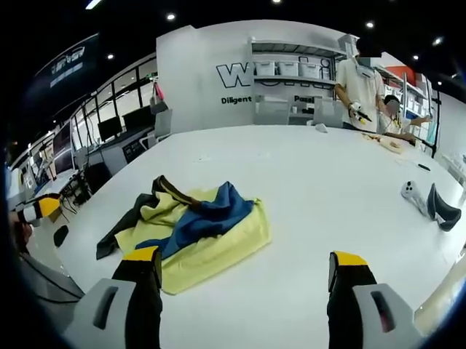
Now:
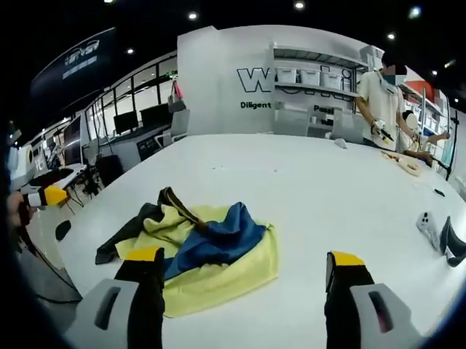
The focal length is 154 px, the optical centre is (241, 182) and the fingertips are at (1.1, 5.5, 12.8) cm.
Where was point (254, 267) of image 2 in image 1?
[247, 238]
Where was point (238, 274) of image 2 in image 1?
[232, 244]
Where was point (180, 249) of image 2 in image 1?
[176, 226]
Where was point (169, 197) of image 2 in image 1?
[162, 184]
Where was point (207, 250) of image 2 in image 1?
[201, 225]
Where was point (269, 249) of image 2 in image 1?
[259, 219]
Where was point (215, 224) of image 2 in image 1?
[207, 202]
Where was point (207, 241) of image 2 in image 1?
[200, 217]
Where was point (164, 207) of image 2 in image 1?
[159, 194]
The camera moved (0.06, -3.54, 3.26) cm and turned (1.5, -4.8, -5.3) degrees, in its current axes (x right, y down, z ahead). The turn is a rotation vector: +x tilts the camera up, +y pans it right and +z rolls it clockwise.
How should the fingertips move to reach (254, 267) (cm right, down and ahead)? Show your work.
Match in image 1: (247, 238)
Lens distortion: too large to triangulate
Depth: about 21.7 cm
Right of the camera: about 2.0 cm
Down from the camera: about 13.6 cm
From the fingertips = (right, down, depth) - fingertips = (2.0, 13.6, 21.7) - (1.1, 5.5, 12.8) = (0.9, 8.1, 8.9) cm
Is that point where the fingertips would close? no
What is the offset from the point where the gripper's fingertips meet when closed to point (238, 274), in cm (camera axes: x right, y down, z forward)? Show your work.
Match in image 1: (232, 244)
Lens distortion: too large to triangulate
Depth: about 20.6 cm
Right of the camera: about -0.5 cm
Down from the camera: about 14.2 cm
From the fingertips = (right, down, depth) - fingertips = (-0.5, 14.2, 20.6) - (1.1, 5.5, 12.8) = (-1.6, 8.7, 7.8) cm
Is that point where the fingertips would close? no
